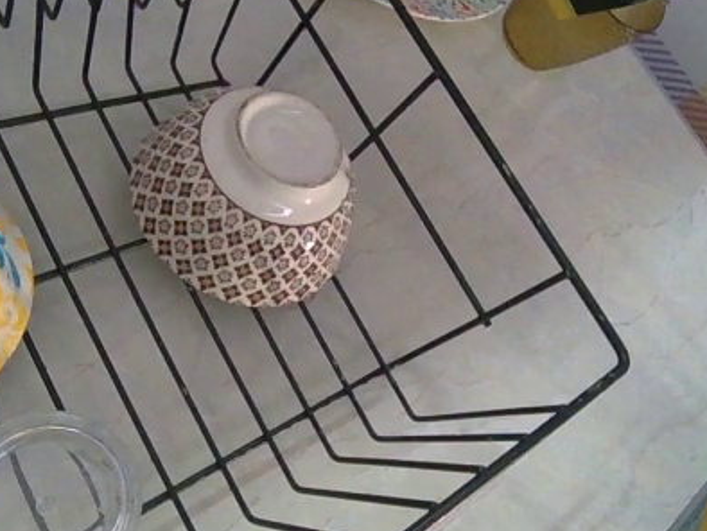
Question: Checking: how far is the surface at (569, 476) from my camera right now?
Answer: approx. 42.8 centimeters

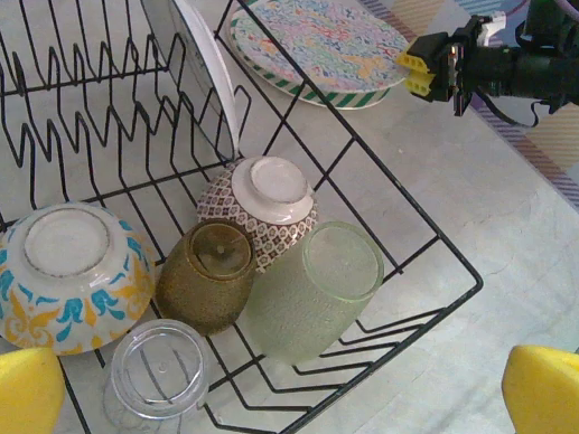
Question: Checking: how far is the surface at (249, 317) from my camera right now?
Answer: approx. 35.0 centimeters

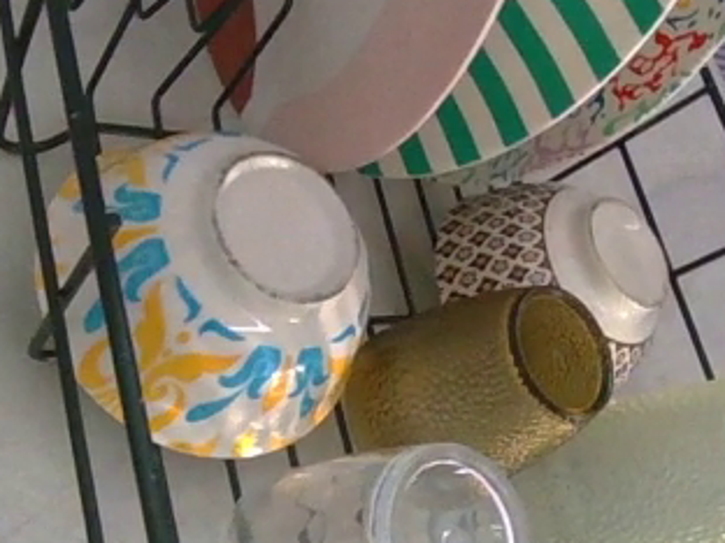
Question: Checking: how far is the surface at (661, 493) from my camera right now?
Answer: approx. 30.6 centimeters

